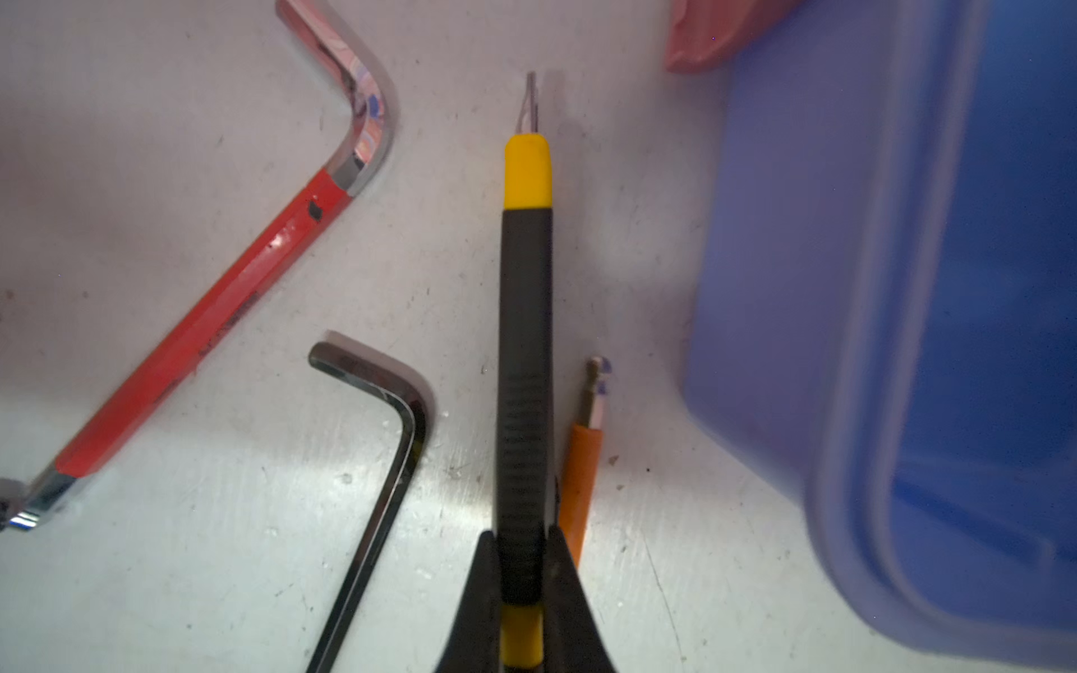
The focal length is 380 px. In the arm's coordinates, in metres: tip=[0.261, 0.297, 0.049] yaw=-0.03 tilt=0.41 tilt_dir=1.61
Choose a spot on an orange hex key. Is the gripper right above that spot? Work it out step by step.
Orange hex key: pixel (581, 484)
Going straight down, the gripper lands at: (512, 551)
Error right in the image: about 0.022 m
Error up in the image: about 0.003 m
Image right, in the arm's axes = (cos(yaw), sin(yaw)) = (cos(-0.03), sin(-0.03)) = (1.000, -0.030)
Image up, in the arm's axes = (-sin(yaw), cos(yaw)) = (0.030, 1.000)
Move = error right * image right + error up * image up = 0.022 * (1.000, -0.030) + 0.003 * (0.030, 1.000) = (0.022, 0.002) m
New position = tip + move = (0.261, 0.297) + (0.022, 0.002) = (0.283, 0.299) m
Length of the move = sqrt(0.022^2 + 0.002^2) = 0.022 m
Lined up (within 0.02 m)? 0.022 >= 0.02, so no
